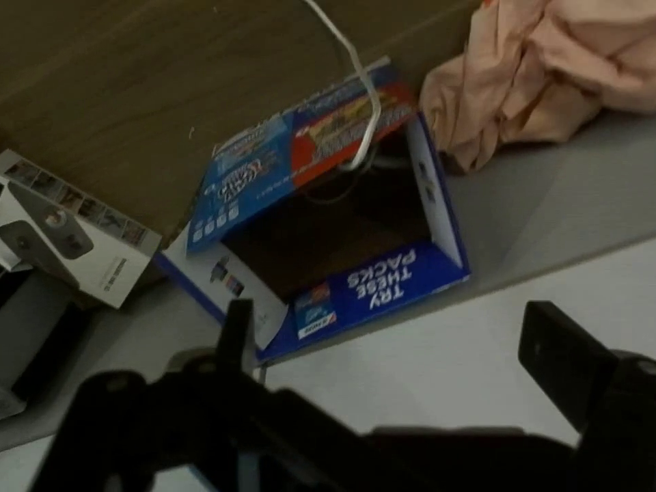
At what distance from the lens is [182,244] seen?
46.3 centimetres

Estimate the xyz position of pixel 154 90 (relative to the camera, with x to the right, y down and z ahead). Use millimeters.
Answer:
(-212, -189, 598)

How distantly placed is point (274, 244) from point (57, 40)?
1.150 ft

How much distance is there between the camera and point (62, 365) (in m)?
0.678

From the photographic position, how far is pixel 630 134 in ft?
1.753

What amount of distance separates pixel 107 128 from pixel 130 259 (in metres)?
0.170

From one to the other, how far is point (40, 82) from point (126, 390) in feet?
2.007

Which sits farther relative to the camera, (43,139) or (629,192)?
(43,139)

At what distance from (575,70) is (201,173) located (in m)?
0.441

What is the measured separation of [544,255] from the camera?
0.471 metres

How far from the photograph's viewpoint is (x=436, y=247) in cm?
50.7

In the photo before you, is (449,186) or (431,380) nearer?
(431,380)

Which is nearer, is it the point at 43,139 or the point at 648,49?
the point at 648,49

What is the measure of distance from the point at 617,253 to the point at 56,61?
2.020ft

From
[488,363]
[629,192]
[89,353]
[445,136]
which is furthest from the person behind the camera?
[89,353]

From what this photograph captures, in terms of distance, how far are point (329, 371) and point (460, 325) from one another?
127 mm

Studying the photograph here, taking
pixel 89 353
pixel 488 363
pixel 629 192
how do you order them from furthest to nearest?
pixel 89 353, pixel 629 192, pixel 488 363

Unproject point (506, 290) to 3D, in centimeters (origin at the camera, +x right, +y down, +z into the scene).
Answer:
(15.8, 4.0, 45.7)

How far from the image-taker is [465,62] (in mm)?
541

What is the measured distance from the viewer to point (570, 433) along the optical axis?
0.341 metres

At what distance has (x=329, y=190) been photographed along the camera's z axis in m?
0.670

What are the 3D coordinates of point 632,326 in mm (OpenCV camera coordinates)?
(224, 60, 386)

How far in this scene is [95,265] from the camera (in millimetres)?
653
